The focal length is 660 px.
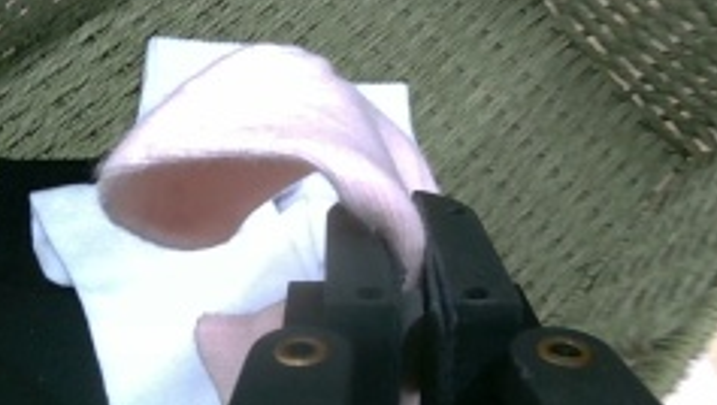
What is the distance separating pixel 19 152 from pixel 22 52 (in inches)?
1.78

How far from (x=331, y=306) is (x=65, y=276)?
0.191 m

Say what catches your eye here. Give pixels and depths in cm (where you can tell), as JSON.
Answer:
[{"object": "pink sock", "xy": [249, 137]}, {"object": "basket floor", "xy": [540, 89], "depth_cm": 33.1}, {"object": "white sock", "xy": [131, 297], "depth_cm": 23.6}]

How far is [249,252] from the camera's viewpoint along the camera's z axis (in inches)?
9.73

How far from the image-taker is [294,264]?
9.84 inches

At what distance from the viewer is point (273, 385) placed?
6.6 cm

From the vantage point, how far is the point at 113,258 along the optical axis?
0.239 meters

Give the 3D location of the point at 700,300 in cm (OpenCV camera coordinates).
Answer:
(10.0, 2.9, 19.6)

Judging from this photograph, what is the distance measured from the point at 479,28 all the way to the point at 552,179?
0.275ft

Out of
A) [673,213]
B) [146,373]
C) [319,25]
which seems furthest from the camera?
[319,25]

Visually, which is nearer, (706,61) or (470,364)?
(470,364)

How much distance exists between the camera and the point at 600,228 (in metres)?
0.317

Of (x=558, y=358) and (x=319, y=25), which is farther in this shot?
(x=319, y=25)

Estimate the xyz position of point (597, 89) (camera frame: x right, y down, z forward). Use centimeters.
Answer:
(12.1, -5.8, 34.0)

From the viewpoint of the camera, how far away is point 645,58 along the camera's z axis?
1.034ft

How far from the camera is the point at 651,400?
65mm

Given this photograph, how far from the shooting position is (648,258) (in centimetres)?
26.8

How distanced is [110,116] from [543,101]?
204 millimetres
